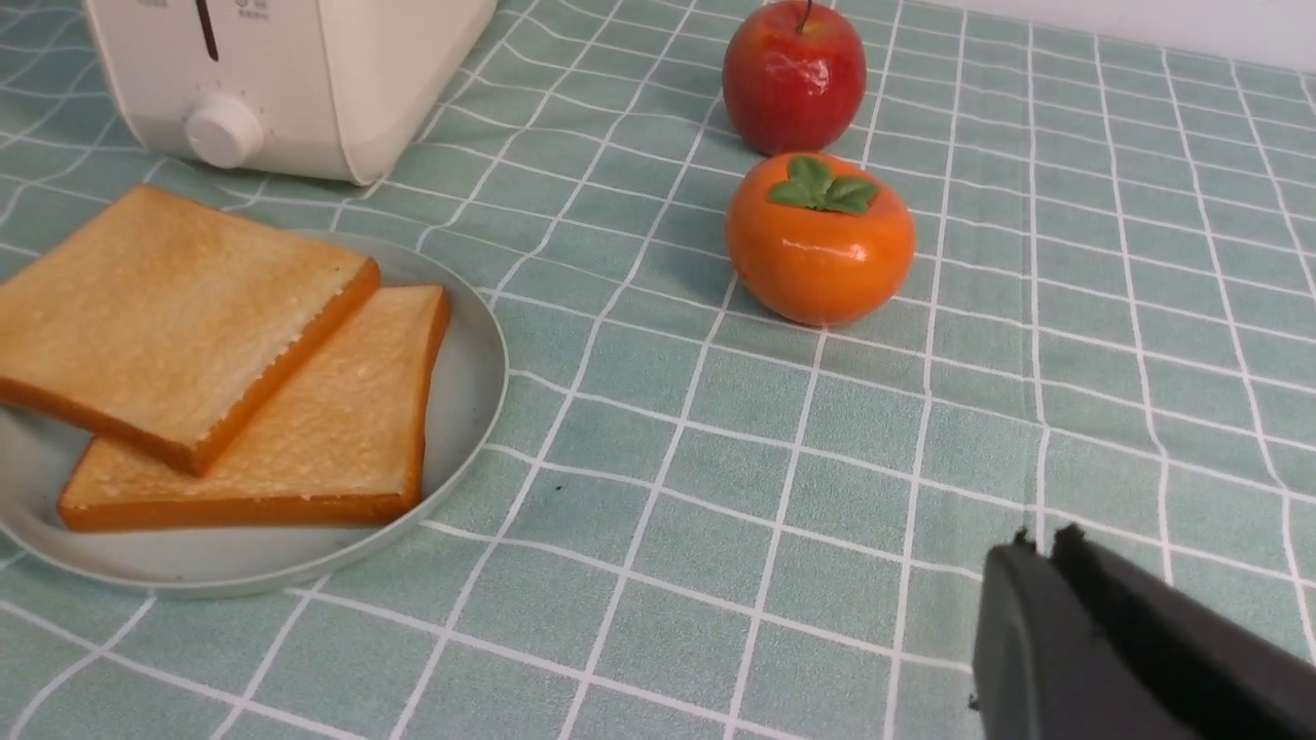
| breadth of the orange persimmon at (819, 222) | 8.4cm |
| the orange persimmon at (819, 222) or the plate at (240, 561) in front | the plate |
